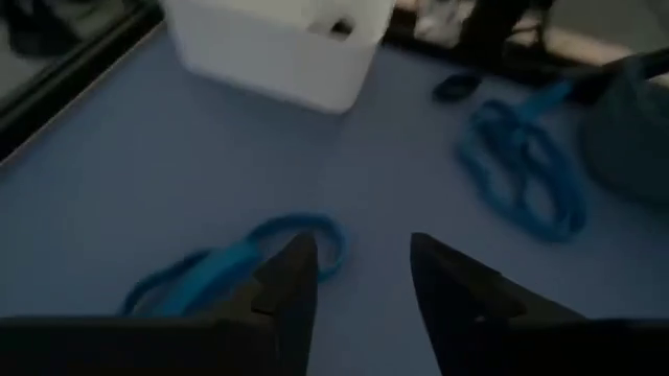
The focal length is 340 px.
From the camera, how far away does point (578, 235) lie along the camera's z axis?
11.66 inches

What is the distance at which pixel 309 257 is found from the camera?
86 mm

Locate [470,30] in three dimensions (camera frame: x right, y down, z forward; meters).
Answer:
(0.159, -0.191, 0.399)

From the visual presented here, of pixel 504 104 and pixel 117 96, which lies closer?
pixel 117 96

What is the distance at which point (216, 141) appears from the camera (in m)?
0.29

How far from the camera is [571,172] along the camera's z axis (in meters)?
0.31

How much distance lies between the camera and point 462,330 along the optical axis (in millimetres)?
73

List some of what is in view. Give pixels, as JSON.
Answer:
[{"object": "blue band", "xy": [240, 256]}]

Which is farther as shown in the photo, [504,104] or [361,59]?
[504,104]

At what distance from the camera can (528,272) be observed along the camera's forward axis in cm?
26.6

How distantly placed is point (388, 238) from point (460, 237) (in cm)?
6.1

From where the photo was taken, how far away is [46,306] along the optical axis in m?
0.20

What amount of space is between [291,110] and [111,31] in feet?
0.61

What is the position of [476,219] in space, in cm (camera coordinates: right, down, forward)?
(11.8, 2.4, 28.7)

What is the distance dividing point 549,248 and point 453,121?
0.15 meters

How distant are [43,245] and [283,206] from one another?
0.513 feet

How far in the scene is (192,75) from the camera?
1.080 feet

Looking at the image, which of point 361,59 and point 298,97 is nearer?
point 361,59
